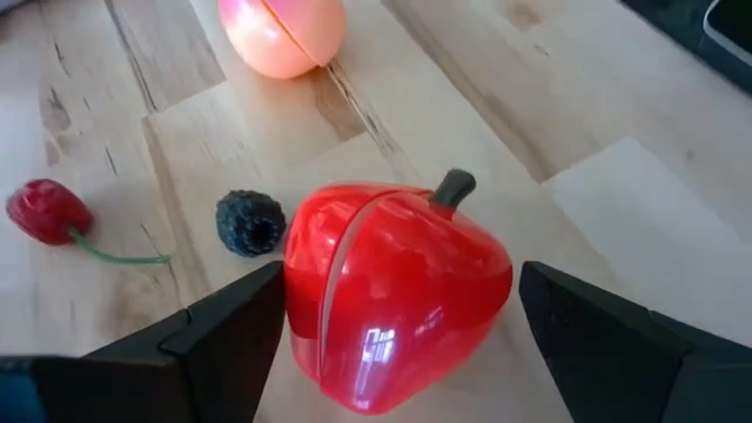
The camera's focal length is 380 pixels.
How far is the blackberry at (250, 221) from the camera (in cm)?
13.2
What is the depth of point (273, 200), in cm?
13.6
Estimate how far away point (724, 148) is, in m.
0.139
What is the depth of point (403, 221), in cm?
8.3
